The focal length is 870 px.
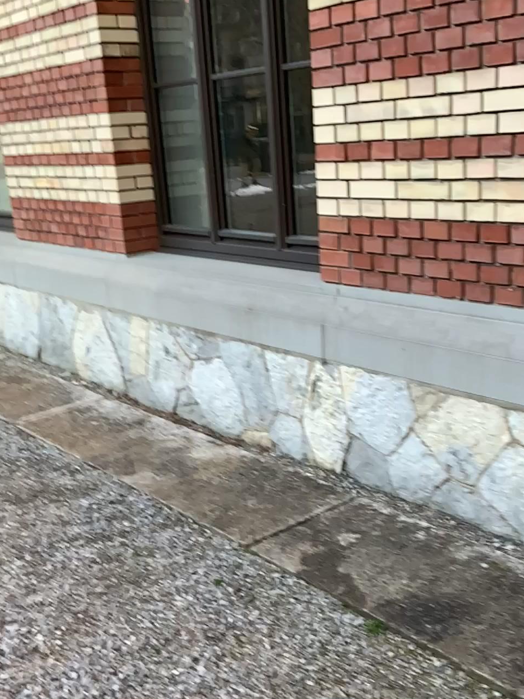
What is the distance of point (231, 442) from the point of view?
4.24 meters

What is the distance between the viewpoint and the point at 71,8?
4.90 metres

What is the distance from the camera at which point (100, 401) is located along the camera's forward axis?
190 inches

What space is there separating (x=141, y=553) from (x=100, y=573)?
196 mm

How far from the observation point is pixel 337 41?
3.34 m

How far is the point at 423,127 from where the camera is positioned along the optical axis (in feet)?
10.3

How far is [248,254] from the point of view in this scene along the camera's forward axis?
4.86 metres

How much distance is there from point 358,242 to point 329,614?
5.03 feet

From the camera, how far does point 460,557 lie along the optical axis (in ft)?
9.76

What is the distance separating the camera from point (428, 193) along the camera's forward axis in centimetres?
318

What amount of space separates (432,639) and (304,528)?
2.85 ft

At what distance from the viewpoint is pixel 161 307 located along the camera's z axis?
180 inches

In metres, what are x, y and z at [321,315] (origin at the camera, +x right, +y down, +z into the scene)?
(0.25, -0.14, 3.71)

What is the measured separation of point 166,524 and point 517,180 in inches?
73.9

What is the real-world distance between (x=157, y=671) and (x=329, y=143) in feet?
6.87

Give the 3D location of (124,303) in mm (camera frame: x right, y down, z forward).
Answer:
(-753, -251, 4797)

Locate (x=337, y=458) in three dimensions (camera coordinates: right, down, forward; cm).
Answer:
(33, 48, 379)

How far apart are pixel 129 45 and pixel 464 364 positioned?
9.33 feet
